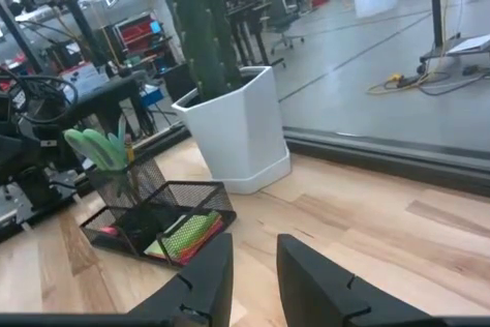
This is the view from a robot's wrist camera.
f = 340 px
The left/right gap between the gripper fingers and the organizer seen at column 145, row 239 measures 0.111 metres to the left.
For the fingertips to be even with the organizer seen at column 145, row 239, the arm must advance 0.288 metres.
